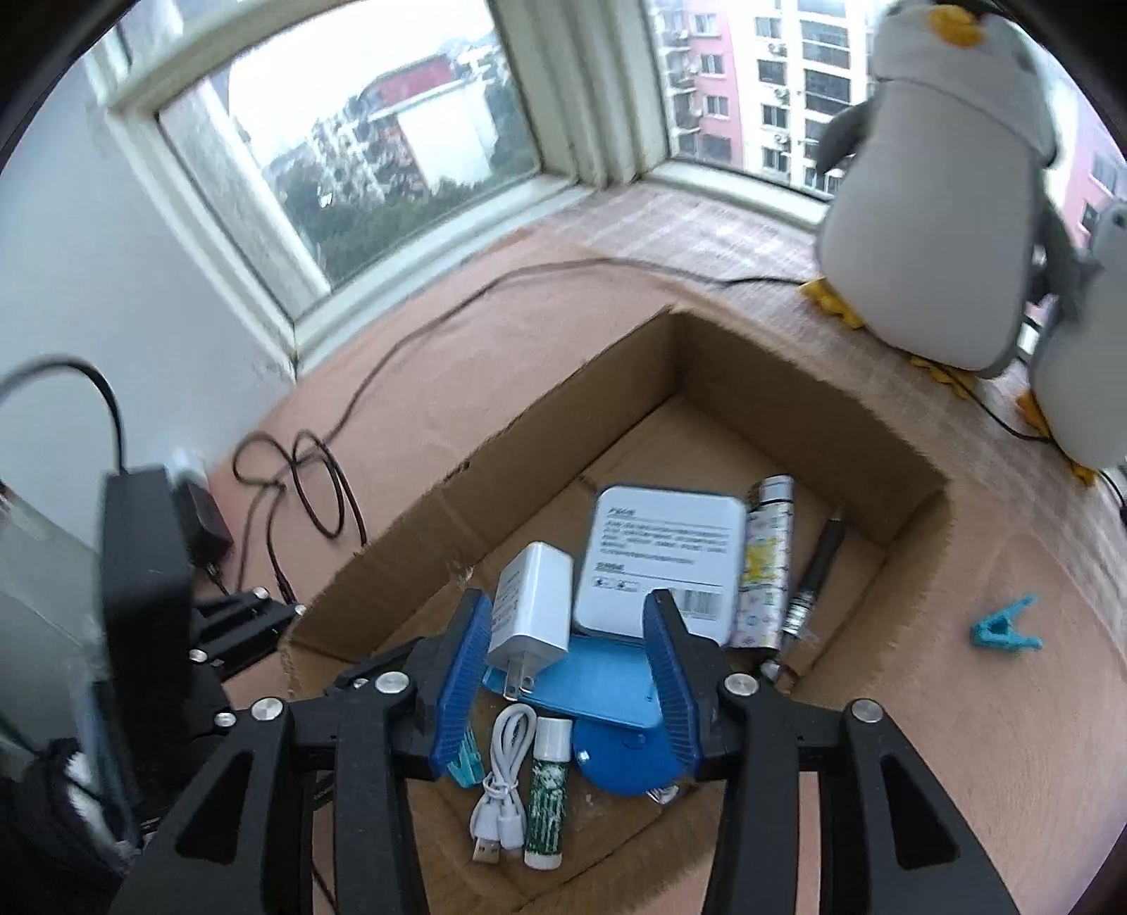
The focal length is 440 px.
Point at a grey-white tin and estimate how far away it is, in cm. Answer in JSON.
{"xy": [662, 555], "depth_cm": 17.7}
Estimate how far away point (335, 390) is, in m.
0.34
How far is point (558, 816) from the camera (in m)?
0.14
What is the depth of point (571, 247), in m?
0.37
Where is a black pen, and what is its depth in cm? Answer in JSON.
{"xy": [817, 571], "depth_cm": 16.9}
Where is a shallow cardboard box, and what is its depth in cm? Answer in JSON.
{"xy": [809, 393], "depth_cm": 17.2}
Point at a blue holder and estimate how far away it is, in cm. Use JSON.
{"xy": [584, 696], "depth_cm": 16.2}
